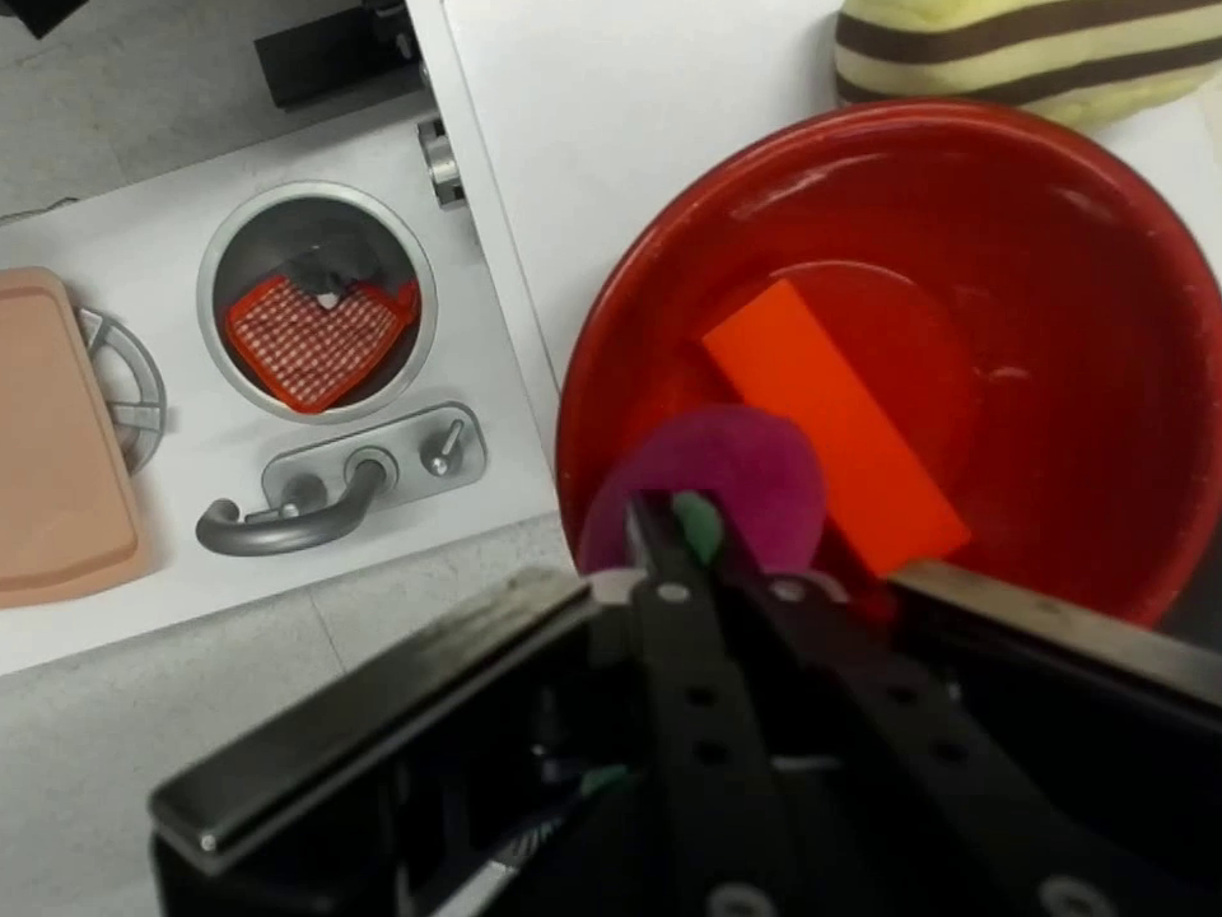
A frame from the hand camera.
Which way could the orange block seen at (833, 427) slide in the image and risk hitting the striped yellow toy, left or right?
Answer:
Right.
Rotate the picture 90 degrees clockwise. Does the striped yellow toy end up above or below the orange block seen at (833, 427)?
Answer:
Below.
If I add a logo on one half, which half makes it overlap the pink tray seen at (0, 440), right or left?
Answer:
Left.
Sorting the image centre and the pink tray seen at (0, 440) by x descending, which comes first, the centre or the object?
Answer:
The centre.
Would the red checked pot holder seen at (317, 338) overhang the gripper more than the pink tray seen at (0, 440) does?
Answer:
No.
